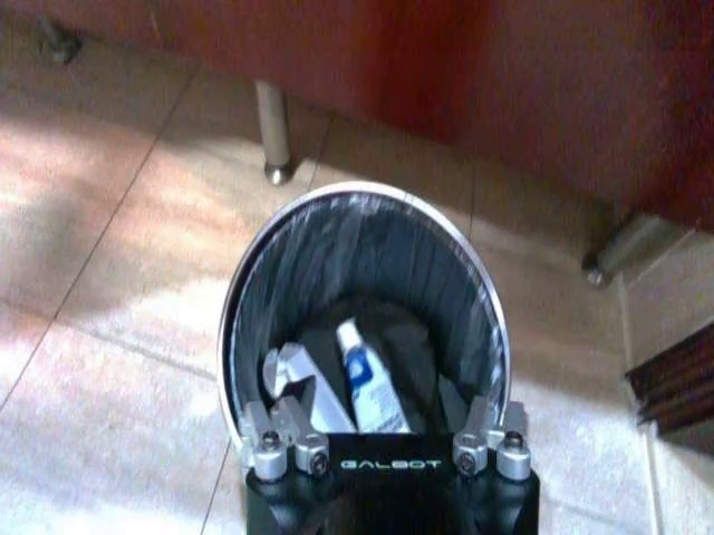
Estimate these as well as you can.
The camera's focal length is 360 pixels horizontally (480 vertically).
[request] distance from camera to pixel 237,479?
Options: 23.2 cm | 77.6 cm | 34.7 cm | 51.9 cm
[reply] 51.9 cm
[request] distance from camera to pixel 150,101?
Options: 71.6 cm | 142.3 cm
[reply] 71.6 cm
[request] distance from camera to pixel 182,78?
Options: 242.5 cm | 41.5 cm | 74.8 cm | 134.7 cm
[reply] 74.8 cm
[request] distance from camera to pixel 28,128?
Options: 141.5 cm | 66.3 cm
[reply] 66.3 cm
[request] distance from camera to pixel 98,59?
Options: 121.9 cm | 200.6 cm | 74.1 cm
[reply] 74.1 cm
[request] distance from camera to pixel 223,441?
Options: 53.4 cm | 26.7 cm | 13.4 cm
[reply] 53.4 cm
